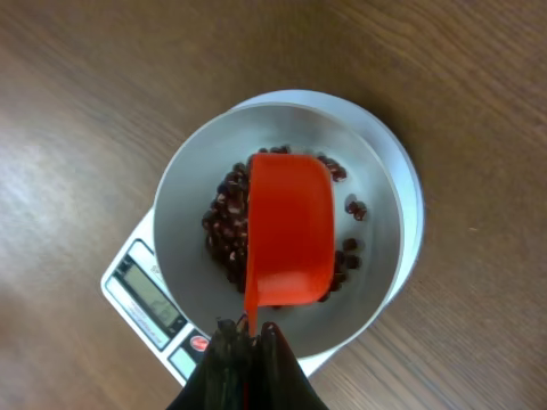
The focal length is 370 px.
How far back from the lens is pixel (545,19)? 21.7 cm
How far back from the lens is pixel (490,57)? 22.4 cm
How far back from the lens is pixel (139,161)? 28.5 cm
How far back from the lens is pixel (46,66)? 30.6 cm
